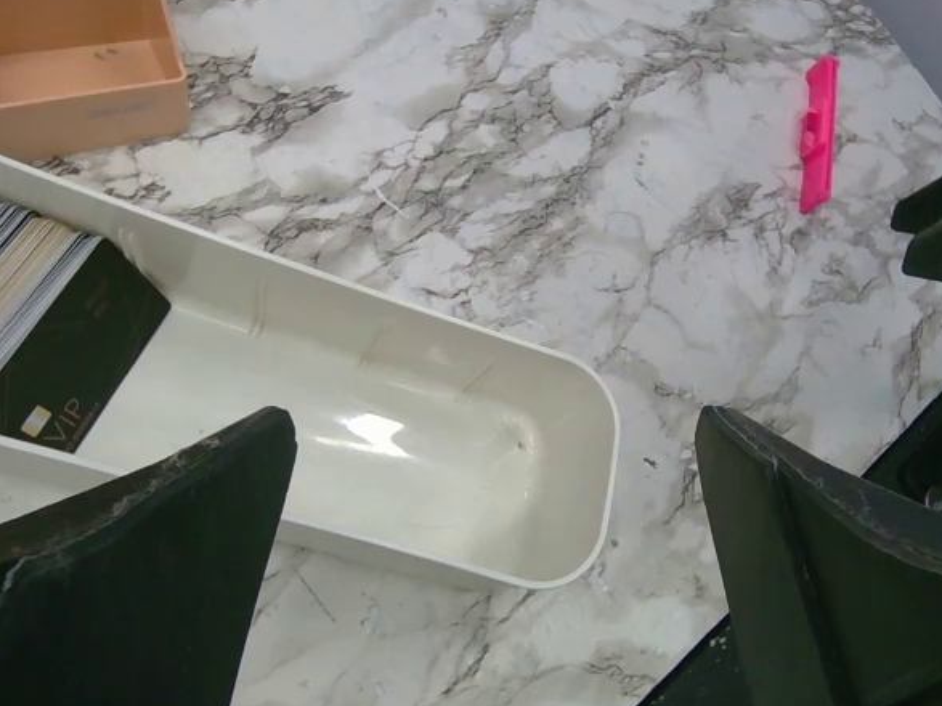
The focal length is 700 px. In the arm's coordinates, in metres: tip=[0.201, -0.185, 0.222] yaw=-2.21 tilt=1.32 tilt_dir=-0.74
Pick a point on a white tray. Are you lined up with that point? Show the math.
White tray: pixel (451, 486)
Going straight down, the gripper lands at: (347, 548)
Error right in the image ≈ 0.049 m
Error up in the image ≈ 0.033 m
Image right, in the arm's axes = (cos(yaw), sin(yaw)) = (cos(-2.21), sin(-2.21)) = (-0.597, -0.803)
Image up, in the arm's axes = (-sin(yaw), cos(yaw)) = (0.803, -0.597)
Move = error right * image right + error up * image up = 0.049 * (-0.597, -0.803) + 0.033 * (0.803, -0.597) = (-0.003, -0.059) m
Target = tip + move = (0.201, -0.185) + (-0.003, -0.059) = (0.198, -0.244) m
Distance to move = sqrt((-0.003)^2 + (-0.059)^2) = 0.059 m
Lined up (within 0.02 m)? 0.059 >= 0.02, so no
